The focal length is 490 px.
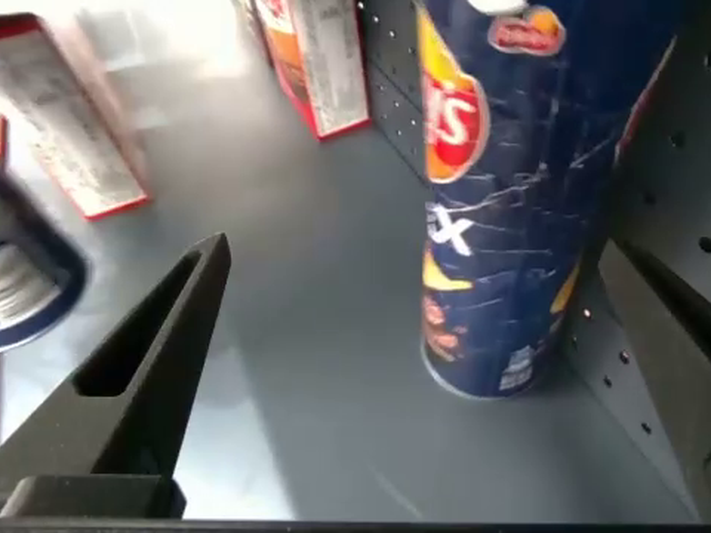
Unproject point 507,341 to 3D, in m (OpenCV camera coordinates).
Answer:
(0.066, 0.032, 0.206)

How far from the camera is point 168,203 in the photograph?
0.38m

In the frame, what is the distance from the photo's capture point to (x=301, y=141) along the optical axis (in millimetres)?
402

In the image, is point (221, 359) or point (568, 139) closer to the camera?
point (568, 139)

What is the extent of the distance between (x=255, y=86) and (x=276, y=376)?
299mm

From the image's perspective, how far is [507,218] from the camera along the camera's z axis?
15.1cm

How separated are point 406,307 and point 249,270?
0.11 metres

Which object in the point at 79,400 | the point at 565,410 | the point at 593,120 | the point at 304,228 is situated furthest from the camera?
the point at 304,228

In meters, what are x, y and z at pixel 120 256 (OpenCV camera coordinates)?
(-0.162, -0.007, 0.346)

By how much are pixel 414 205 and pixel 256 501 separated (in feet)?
0.68

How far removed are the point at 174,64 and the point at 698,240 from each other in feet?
1.64

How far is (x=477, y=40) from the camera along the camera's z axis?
11.0 cm

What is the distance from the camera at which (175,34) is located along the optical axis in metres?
0.54

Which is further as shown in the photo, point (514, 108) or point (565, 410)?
point (565, 410)

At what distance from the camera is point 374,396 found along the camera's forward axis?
0.858 ft

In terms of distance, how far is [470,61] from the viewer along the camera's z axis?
116 mm

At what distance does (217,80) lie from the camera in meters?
0.47

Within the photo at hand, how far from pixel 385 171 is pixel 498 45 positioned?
25.8 centimetres

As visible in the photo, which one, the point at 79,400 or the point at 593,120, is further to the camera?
the point at 593,120

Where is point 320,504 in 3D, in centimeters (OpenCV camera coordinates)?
(-1.6, 11.3, 23.2)

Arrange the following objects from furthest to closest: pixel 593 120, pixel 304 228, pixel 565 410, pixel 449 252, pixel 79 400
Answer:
pixel 304 228 → pixel 565 410 → pixel 449 252 → pixel 593 120 → pixel 79 400

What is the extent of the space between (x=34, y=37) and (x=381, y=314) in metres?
0.24

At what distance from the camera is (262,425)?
10.24 inches
